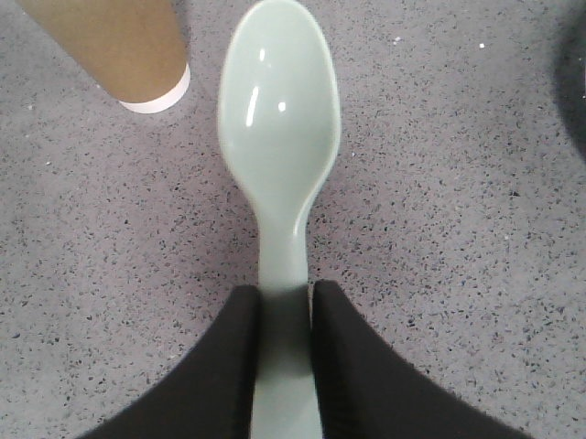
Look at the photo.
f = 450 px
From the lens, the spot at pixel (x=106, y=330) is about 10.8 in away.
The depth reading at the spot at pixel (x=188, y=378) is 2.9 in.
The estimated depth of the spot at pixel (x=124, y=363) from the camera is 10.5 in.
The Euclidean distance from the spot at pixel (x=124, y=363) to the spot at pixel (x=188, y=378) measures 8.5 in.
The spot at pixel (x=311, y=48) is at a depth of 4.7 in.
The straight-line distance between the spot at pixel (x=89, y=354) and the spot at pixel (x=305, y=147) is 8.6 in.
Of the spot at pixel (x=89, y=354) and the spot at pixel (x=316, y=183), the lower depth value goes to the spot at pixel (x=316, y=183).
